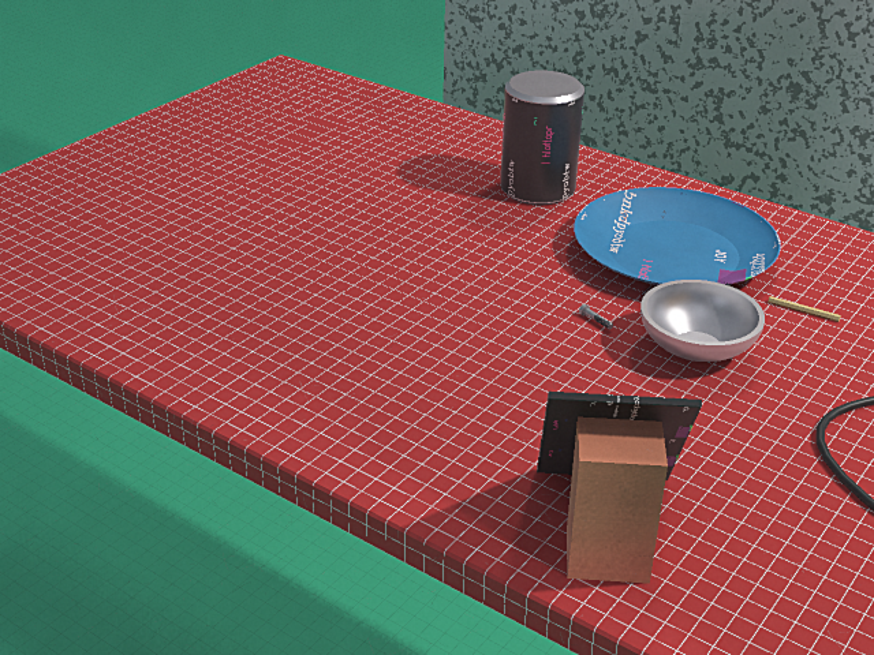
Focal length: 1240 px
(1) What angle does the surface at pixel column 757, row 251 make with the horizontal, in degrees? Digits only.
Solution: 27
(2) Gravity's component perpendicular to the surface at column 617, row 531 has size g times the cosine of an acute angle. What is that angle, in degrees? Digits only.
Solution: 90
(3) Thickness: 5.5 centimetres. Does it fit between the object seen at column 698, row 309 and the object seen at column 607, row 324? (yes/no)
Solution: No.
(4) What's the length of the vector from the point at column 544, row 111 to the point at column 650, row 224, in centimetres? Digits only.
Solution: 14.5
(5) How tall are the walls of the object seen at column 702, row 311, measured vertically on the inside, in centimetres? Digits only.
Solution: 3.2
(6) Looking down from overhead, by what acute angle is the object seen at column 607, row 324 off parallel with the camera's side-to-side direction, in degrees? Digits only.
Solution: 52
